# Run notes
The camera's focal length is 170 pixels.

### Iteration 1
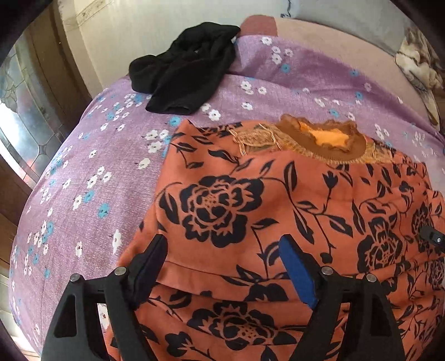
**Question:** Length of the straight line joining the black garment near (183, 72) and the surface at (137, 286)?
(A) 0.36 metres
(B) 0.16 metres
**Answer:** (A)

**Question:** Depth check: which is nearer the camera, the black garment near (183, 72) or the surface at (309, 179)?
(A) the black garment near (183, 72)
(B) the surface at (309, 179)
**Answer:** (B)

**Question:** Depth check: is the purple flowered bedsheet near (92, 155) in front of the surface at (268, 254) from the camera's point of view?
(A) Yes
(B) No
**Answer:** (B)

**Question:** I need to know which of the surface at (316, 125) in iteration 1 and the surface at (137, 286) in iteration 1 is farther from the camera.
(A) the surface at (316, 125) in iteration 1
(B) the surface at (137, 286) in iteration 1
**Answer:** (A)


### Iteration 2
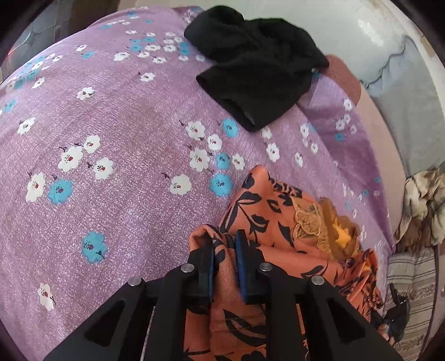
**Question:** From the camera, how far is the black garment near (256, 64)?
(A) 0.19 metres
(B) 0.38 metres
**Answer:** (A)

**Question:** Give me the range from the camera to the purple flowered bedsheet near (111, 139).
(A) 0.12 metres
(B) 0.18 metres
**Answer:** (A)


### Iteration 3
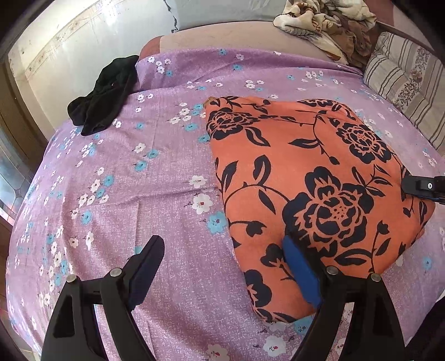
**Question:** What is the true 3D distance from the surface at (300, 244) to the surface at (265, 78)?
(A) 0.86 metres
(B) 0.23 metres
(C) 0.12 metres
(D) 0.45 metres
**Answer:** (D)

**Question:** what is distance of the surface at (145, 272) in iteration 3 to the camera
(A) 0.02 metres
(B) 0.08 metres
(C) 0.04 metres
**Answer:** (B)

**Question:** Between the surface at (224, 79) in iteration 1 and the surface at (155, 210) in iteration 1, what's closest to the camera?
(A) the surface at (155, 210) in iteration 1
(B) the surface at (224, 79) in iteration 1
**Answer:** (A)

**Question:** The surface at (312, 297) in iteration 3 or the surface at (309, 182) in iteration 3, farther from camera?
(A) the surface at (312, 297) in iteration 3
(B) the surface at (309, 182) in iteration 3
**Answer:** (B)

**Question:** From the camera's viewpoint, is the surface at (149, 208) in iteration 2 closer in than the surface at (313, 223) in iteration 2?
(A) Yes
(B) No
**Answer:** (A)

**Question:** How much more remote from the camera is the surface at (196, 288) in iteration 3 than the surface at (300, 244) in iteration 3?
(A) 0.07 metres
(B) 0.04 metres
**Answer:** (B)

